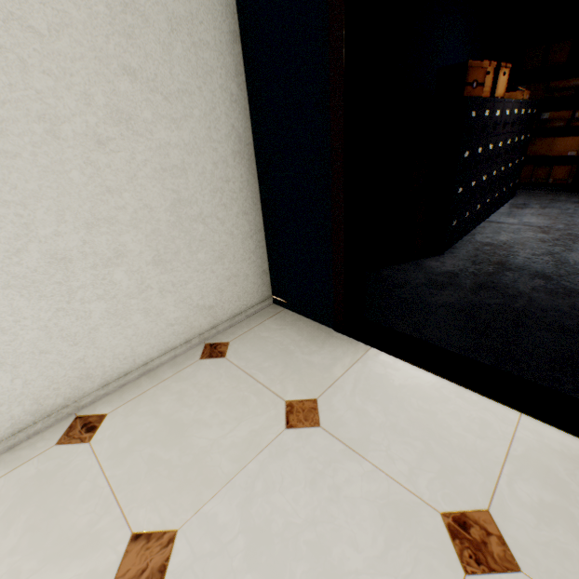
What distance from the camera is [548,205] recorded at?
425 cm

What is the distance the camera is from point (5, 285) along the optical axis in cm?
122

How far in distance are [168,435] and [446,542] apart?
1.14 m

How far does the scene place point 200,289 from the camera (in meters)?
1.88

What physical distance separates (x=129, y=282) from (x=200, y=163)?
75 cm

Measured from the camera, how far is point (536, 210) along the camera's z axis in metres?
4.05

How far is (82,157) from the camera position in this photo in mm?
1288

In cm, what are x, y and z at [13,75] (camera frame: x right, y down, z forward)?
(-100, -77, 109)

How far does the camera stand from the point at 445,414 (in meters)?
1.34

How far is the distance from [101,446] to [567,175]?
6.90 metres

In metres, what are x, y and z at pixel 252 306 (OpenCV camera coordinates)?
(-0.28, 0.13, 2.24)

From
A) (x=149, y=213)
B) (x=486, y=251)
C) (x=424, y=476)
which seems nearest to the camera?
(x=424, y=476)

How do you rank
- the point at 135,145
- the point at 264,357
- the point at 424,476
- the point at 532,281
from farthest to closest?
the point at 532,281 → the point at 264,357 → the point at 135,145 → the point at 424,476

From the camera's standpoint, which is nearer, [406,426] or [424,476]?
[424,476]

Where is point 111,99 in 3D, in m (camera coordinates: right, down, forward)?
(-0.77, -0.83, 1.31)

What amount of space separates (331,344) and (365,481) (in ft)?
2.72

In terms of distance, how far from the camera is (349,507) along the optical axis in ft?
3.42

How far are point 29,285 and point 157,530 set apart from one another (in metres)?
1.10

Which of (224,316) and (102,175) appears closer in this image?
(102,175)

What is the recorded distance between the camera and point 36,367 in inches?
54.0

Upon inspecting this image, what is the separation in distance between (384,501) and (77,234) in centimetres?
166

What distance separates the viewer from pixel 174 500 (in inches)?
43.9

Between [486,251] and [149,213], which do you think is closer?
[149,213]
